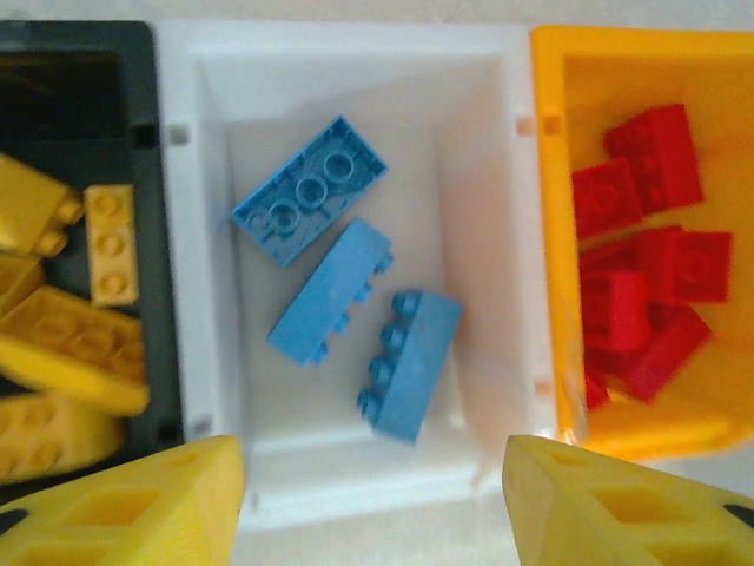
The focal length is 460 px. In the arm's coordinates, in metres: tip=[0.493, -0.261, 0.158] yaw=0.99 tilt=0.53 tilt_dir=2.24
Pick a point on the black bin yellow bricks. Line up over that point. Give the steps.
Black bin yellow bricks: at (71, 342)
Where the gripper would land: (322, 369)
Offset right in the image ≈ -0.101 m
Offset up in the image ≈ 0.017 m
Image right, in the arm's axes = (cos(yaw), sin(yaw)) = (cos(0.99), sin(0.99)) = (0.549, 0.836)
Image up, in the arm's axes = (-sin(yaw), cos(yaw)) = (-0.836, 0.549)
Move = offset right × image right + offset up × image up = -0.101 × (0.549, 0.836) + 0.017 × (-0.836, 0.549) = (-0.070, -0.075) m
Target = tip + move = (0.493, -0.261) + (-0.070, -0.075) = (0.423, -0.336) m
Distance to move = √((-0.070)² + (-0.075)²) = 0.103 m
Lined up to begin with (within 0.02 m)? 0.103 ≥ 0.02, so no
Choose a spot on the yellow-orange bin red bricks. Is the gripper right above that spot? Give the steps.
Yellow-orange bin red bricks: at (642, 260)
Where the gripper would land: (322, 369)
Offset right in the image ≈ 0.140 m
Offset up in the image ≈ 0.050 m
Image right, in the arm's axes = (cos(yaw), sin(yaw)) = (cos(0.99), sin(0.99)) = (0.549, 0.836)
Image up, in the arm's axes = (-sin(yaw), cos(yaw)) = (-0.836, 0.549)
Move = offset right × image right + offset up × image up = 0.140 × (0.549, 0.836) + 0.050 × (-0.836, 0.549) = (0.035, 0.144) m
Target = tip + move = (0.493, -0.261) + (0.035, 0.144) = (0.528, -0.117) m
Distance to move = √(0.035² + 0.144²) = 0.148 m
Lined up (within 0.02 m)? 0.148 ≥ 0.02, so no
